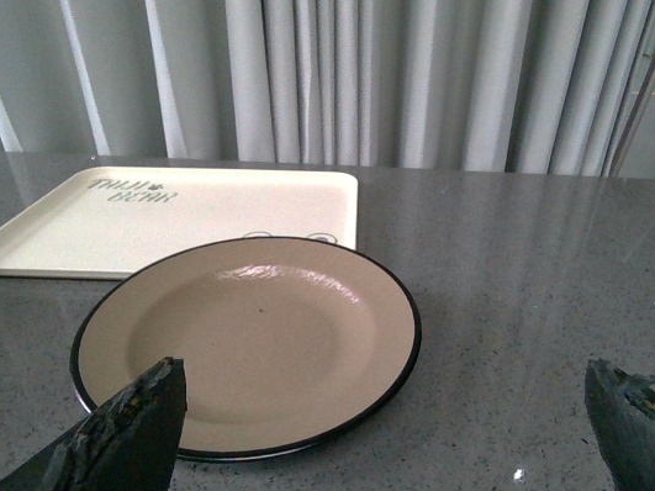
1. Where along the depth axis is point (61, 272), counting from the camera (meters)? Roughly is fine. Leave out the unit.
0.45
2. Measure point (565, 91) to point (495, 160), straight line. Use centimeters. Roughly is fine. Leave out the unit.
12
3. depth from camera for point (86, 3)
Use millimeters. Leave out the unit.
664
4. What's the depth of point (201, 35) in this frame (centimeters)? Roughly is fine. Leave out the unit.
69
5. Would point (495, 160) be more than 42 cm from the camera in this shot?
yes
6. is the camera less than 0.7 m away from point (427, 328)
yes
